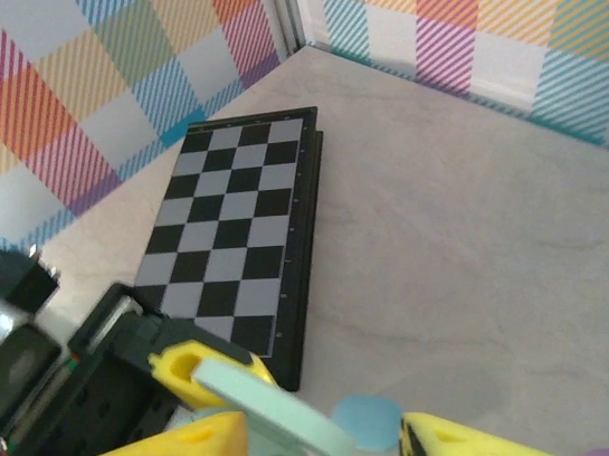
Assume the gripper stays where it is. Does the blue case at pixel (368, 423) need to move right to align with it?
Nope.
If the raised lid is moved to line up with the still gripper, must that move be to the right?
Yep.
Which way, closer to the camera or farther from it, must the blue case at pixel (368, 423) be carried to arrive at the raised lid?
Closer.
